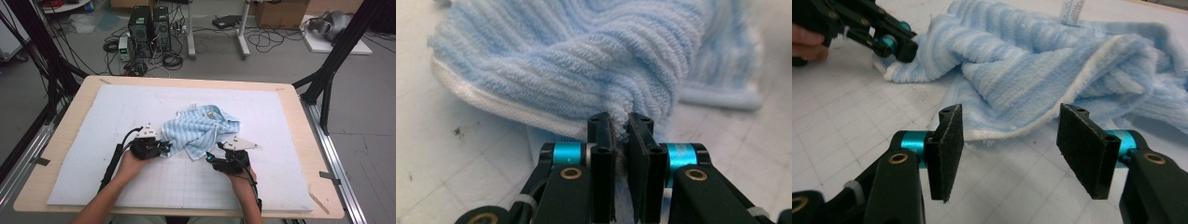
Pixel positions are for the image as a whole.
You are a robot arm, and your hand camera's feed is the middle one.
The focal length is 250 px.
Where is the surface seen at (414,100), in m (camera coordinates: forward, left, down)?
(0.131, 0.094, -0.006)

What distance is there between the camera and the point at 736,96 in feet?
0.497

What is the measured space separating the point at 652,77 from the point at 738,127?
0.073 metres

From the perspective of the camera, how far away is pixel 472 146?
0.391 feet

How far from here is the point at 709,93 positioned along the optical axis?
0.152 metres

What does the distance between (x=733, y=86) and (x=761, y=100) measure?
20 millimetres

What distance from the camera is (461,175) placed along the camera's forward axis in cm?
11.0

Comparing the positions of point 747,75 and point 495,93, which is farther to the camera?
point 747,75

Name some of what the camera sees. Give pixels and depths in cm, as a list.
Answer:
- towel (591, 58): 9.7 cm

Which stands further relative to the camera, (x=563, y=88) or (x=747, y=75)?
(x=747, y=75)

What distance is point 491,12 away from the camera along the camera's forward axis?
0.110 meters

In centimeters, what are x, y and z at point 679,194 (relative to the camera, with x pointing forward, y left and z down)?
(6.6, -2.3, 2.2)

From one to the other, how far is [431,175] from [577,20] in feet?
0.341

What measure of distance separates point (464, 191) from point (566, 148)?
0.185 feet

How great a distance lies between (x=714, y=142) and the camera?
0.445 ft

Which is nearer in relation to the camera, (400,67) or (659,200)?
(659,200)

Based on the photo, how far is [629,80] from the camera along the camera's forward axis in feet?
0.335

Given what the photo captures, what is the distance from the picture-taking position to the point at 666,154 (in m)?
0.075
